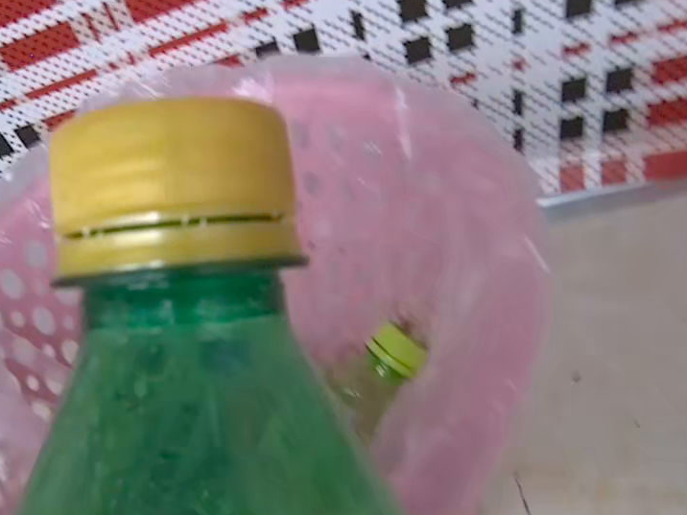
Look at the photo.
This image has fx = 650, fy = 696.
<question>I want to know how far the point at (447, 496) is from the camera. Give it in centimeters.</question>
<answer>18.0</answer>
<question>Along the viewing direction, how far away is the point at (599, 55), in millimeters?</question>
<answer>550</answer>
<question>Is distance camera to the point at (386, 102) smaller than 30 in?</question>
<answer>Yes</answer>
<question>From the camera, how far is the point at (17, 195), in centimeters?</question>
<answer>30.8</answer>
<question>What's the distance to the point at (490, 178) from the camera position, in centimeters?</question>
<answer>24.6</answer>
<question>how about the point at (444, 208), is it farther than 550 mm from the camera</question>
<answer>No</answer>
